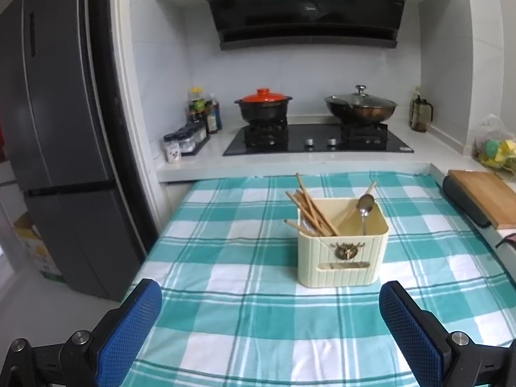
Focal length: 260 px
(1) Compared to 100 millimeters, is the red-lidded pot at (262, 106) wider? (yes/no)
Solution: yes
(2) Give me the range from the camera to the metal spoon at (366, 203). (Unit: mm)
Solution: 489 millimeters
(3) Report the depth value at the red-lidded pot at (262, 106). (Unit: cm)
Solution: 99 centimeters
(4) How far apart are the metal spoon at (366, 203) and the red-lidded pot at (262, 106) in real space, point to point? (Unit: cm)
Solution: 68 centimeters
